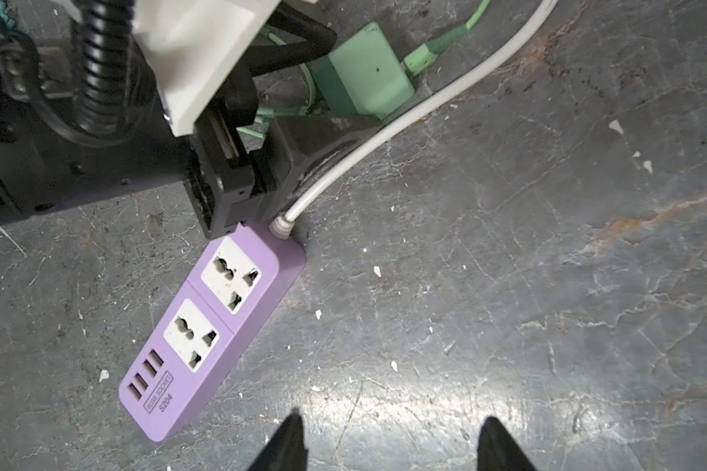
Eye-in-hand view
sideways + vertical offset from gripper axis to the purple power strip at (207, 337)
116 millimetres to the left; 82 millimetres down
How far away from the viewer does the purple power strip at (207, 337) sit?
238 millimetres
